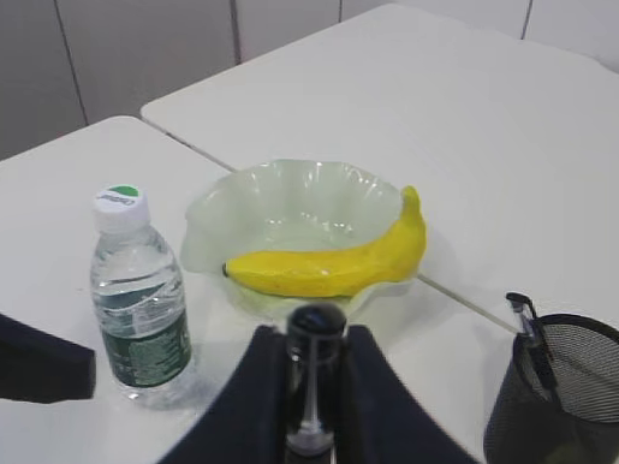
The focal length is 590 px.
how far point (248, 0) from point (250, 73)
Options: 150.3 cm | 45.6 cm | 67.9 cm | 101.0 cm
67.9 cm
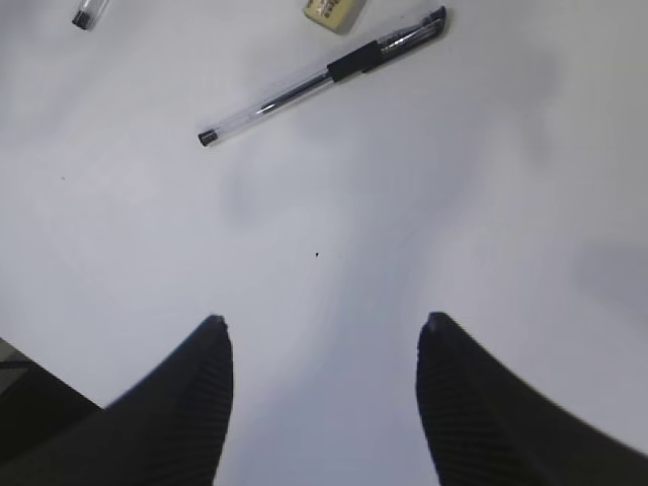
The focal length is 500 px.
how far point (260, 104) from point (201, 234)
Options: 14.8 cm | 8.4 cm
8.4 cm
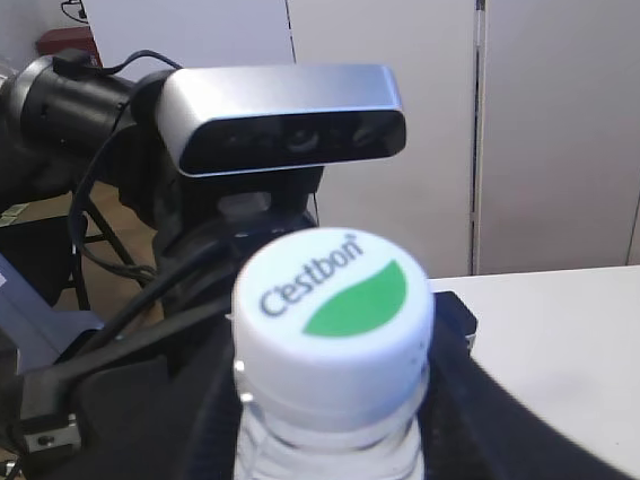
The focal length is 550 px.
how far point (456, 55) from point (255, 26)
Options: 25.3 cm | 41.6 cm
41.6 cm
